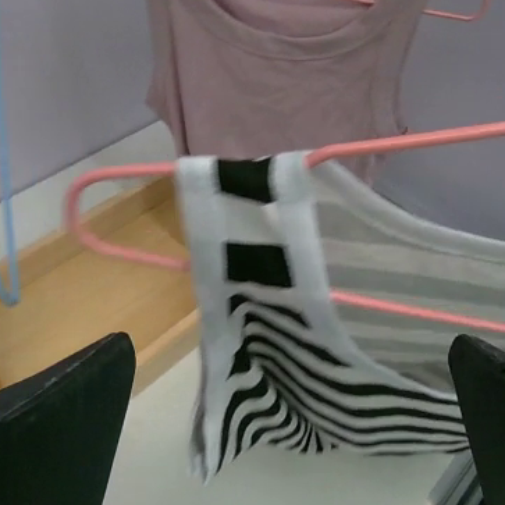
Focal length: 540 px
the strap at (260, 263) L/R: left
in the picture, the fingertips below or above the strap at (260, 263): below
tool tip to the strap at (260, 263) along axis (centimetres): 5
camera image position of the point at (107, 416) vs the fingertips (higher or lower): lower
